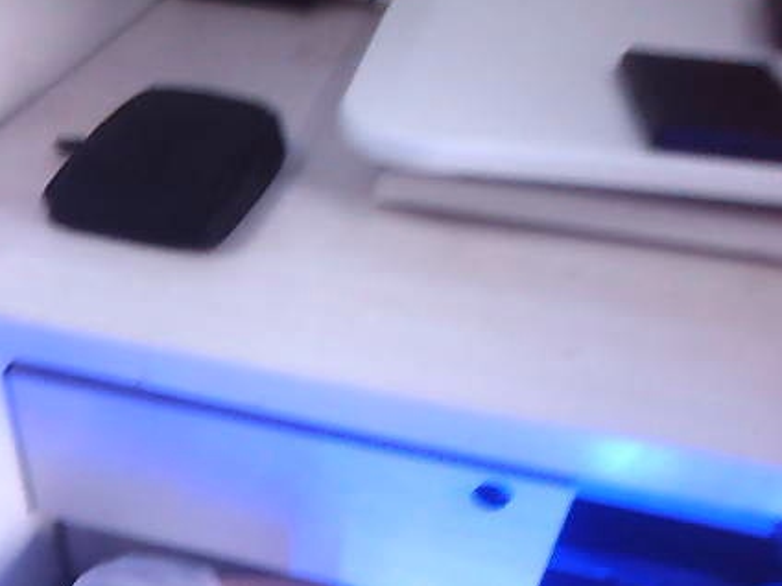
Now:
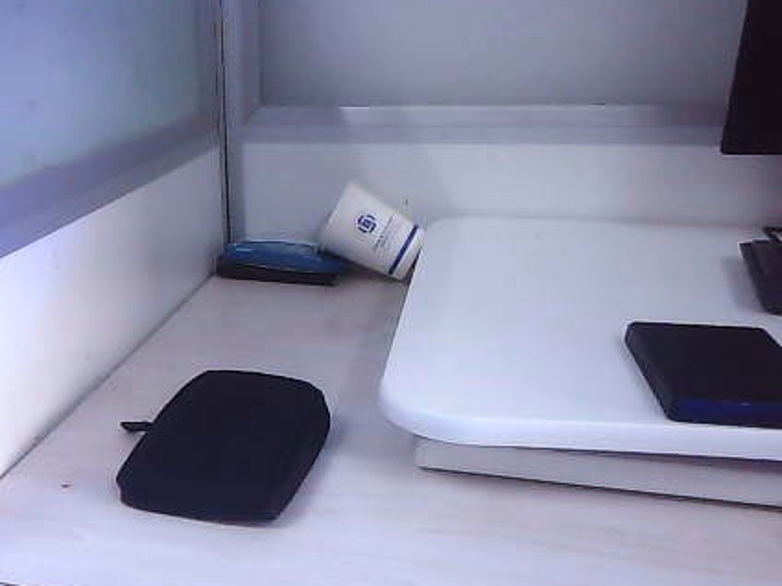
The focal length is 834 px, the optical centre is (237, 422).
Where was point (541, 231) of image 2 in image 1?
out of view
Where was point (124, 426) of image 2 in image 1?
[57, 145]
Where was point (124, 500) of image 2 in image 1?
[51, 218]
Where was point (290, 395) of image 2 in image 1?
[241, 116]
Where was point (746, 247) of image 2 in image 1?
out of view
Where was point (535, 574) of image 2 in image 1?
[484, 312]
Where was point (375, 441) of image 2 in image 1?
[333, 175]
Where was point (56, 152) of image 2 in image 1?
out of view
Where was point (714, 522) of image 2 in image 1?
[679, 270]
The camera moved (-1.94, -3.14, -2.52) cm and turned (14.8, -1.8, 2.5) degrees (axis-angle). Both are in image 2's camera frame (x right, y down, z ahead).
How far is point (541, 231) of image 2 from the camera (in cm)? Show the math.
Same point in image 1: out of view, so can't triangulate
Depth ≈ 79.1 cm
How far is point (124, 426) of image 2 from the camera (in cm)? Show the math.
Same point in image 1: (57, 145)
Lens distortion: small
With the camera's turn undone = (57, 145) rotated by (-14.8, 1.8, -2.5) degrees = (86, 378)
Parallax in y = 378 − 426 = -48 px
Pixels from centre = 378 − 422 = -44 px
Depth = (focal length × move down − pixels from centre × move ahead) / parallax = (834 × (-3.14) − (-44) × (-2.52)) / (-48) = (-2618.76 − 110.88) / (-48) = -2729.64 / (-48) = 56.9 cm
